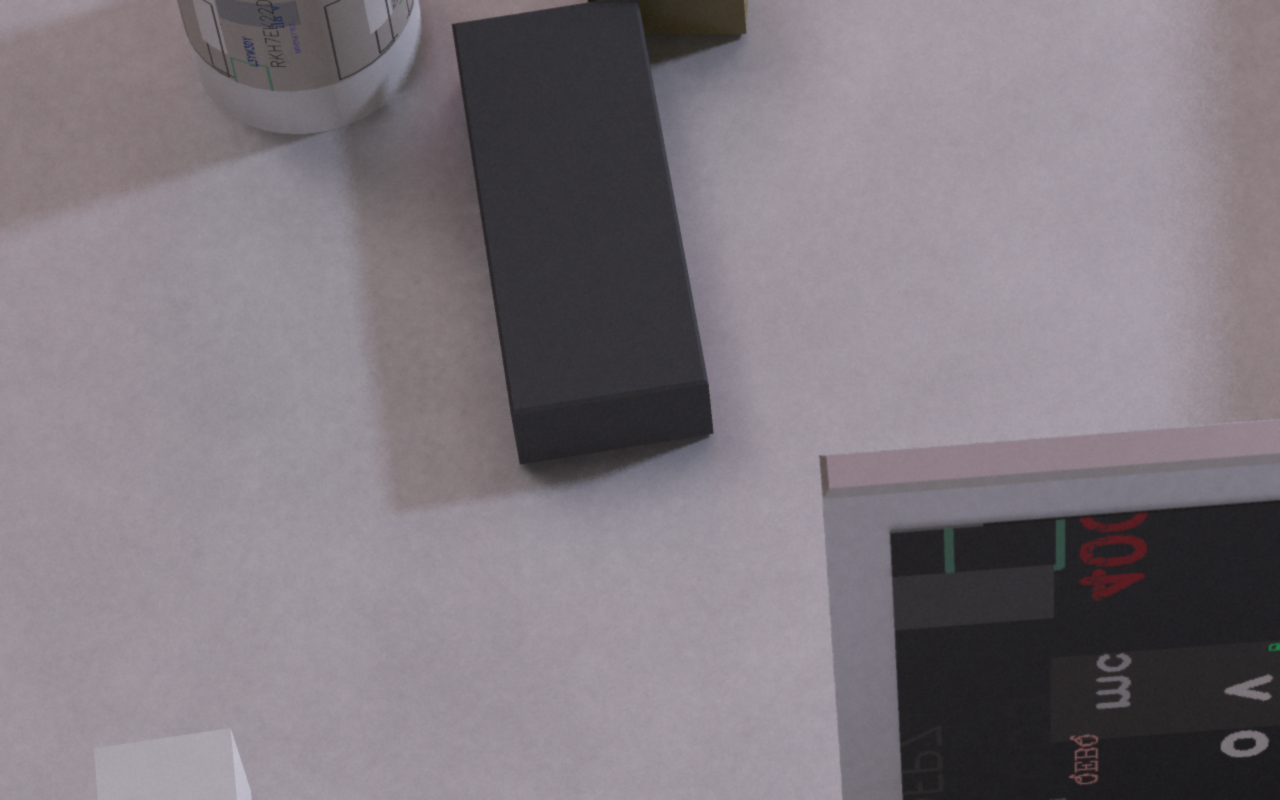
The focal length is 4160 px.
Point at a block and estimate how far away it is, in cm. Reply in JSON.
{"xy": [581, 231], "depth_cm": 83.4}
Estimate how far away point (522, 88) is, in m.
0.85
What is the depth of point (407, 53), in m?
0.88
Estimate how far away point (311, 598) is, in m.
0.81
